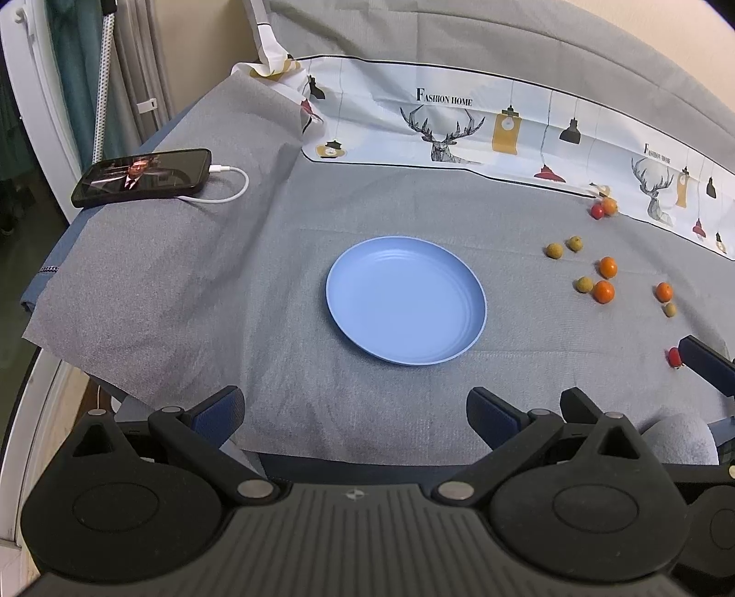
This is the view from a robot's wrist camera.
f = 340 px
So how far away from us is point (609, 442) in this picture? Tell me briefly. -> Roughly 7.4 cm.
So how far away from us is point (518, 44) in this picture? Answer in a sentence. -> It's roughly 49.6 cm from the lens.
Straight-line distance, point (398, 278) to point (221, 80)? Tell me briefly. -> Just about 82.2 cm.
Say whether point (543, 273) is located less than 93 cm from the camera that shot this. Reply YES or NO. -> YES
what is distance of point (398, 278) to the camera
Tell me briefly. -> 43.7 cm.
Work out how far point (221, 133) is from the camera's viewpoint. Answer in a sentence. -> I'd estimate 37.5 cm.
